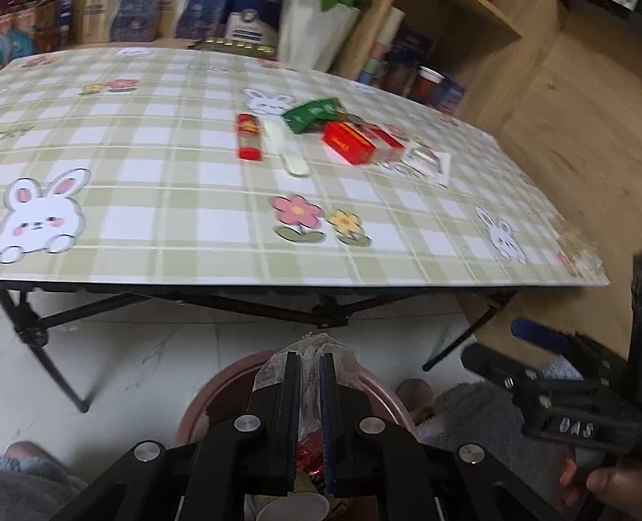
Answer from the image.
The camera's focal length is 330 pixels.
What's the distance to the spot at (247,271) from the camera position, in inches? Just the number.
7.7
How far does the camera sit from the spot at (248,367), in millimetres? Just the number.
316
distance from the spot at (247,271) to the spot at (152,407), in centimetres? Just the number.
51.1
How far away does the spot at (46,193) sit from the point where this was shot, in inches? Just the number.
6.9
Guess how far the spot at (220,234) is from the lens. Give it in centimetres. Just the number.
20.9
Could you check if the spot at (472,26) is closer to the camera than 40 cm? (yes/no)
no
